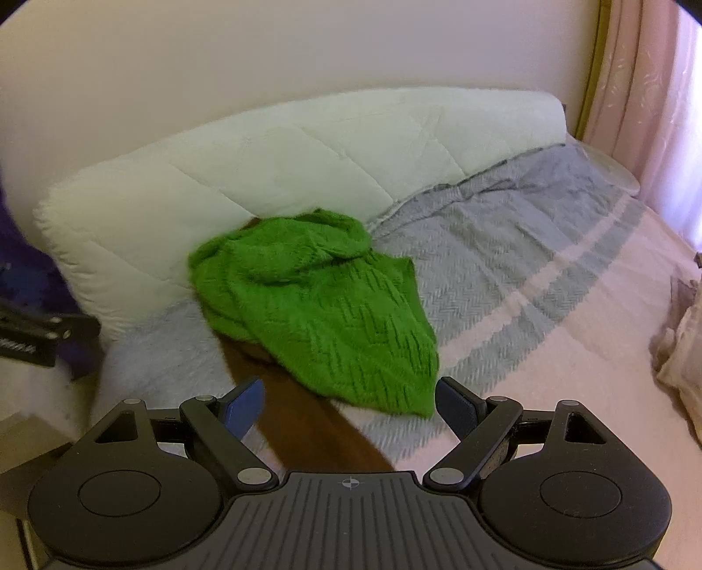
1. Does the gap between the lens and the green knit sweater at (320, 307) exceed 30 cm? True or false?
true
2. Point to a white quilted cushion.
(272, 162)
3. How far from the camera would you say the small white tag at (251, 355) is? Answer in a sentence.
This image doesn't seem to have a small white tag in it.
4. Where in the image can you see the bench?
I can't find the bench in this picture.
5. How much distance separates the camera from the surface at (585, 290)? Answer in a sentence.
The surface at (585, 290) is at a depth of 47 cm.
